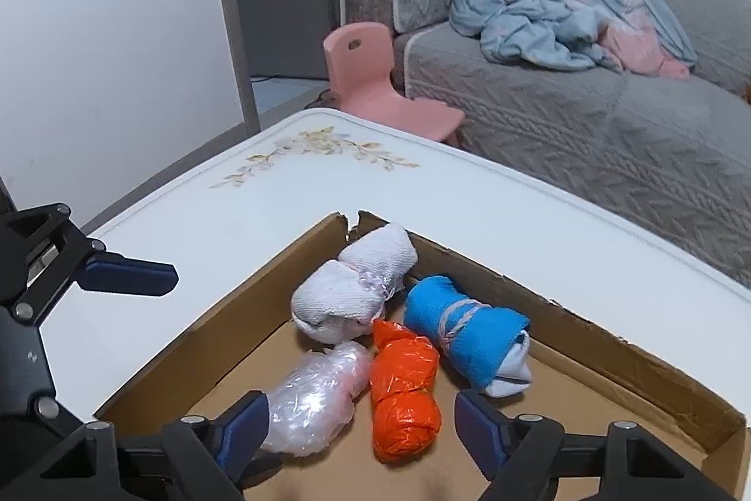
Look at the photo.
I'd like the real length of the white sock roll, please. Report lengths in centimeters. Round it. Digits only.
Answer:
9
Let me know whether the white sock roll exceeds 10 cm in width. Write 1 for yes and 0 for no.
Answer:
0
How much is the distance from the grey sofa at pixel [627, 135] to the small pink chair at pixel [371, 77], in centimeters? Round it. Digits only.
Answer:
68
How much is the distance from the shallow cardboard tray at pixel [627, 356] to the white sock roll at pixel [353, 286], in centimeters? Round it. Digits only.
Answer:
18
